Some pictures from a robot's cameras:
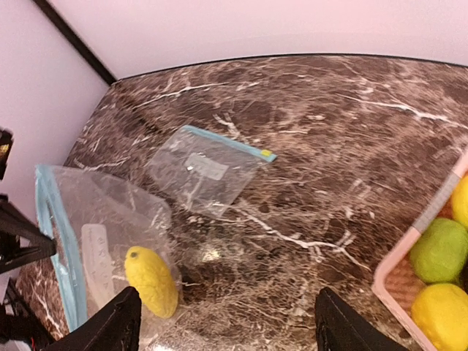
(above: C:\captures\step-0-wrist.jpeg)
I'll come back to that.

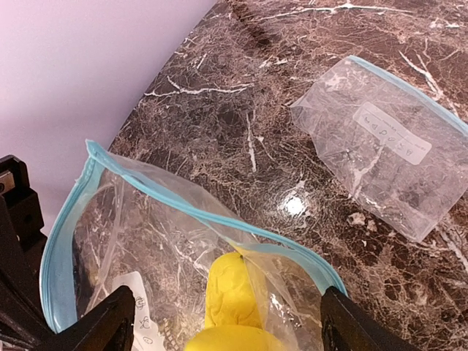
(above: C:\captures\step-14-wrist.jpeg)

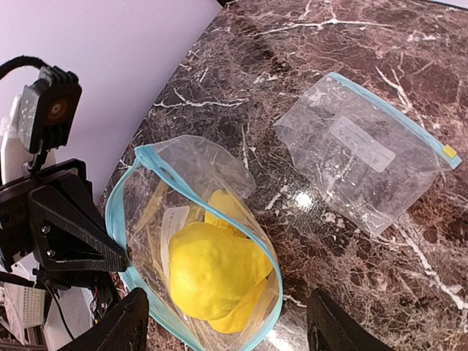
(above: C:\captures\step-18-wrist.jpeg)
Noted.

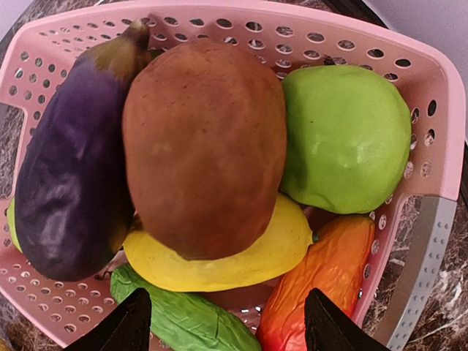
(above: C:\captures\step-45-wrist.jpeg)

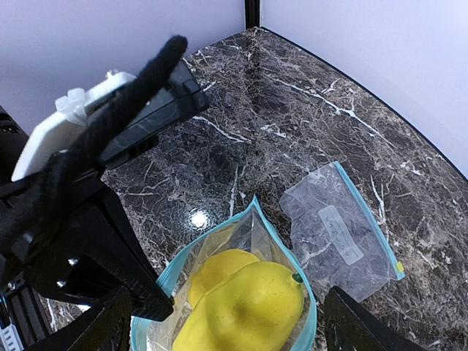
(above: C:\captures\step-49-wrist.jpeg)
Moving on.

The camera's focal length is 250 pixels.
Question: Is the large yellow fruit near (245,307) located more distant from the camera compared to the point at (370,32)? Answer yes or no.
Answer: No.

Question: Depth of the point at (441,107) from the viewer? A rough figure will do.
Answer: Close to 34 cm.

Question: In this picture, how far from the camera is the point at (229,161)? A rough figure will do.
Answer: It's roughly 38 cm from the lens.

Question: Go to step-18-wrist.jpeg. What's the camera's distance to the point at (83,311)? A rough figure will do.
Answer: 48 cm.

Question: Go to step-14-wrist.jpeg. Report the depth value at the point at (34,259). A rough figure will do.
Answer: Close to 11 cm.

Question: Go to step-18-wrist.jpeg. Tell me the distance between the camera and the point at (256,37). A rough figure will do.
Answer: Looks like 43 cm.

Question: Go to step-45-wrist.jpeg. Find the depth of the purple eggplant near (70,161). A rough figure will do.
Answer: The purple eggplant near (70,161) sits about 9 cm away.

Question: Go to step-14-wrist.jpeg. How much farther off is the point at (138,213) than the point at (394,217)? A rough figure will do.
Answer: The point at (138,213) is 18 cm farther back.

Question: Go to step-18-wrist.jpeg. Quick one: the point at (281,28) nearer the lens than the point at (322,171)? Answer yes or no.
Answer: No.

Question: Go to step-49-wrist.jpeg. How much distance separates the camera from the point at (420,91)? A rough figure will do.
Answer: Estimated at 36 cm.

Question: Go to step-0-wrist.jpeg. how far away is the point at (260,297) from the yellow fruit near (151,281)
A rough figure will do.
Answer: ~13 cm

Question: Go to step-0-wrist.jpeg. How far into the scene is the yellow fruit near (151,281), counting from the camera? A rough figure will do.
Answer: I'd estimate 25 cm.

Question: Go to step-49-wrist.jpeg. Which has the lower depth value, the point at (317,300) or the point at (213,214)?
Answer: Closer: the point at (317,300)

